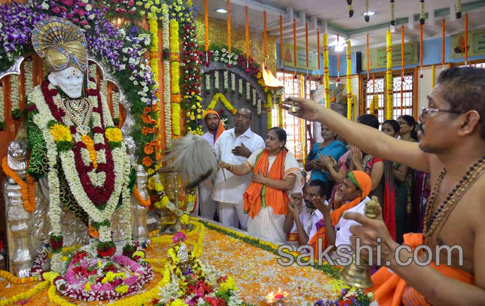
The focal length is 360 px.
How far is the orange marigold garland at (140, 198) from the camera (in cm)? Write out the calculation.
Opposite edges: (132, 190), (150, 205)
True size ≈ 25.3 cm
Size in pixels = sqrt((150 - 132)^2 + (205 - 190)^2) = 23 px
Depth = focal length * true size / size in pixels = 360 * 25.3 / 23 = 396.0 cm
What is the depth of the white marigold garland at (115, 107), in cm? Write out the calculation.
Opposite edges: (115, 91), (116, 123)
True size ≈ 40.5 cm
Size in pixels = sqrt((116 - 115)^2 + (123 - 91)^2) = 32 px
Depth = focal length * true size / size in pixels = 360 * 40.5 / 32 = 455.6 cm
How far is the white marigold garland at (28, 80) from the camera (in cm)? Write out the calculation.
Opposite edges: (27, 58), (27, 97)
True size ≈ 41.6 cm
Size in pixels = 97 - 58 = 39 px
Depth = focal length * true size / size in pixels = 360 * 41.6 / 39 = 384.0 cm
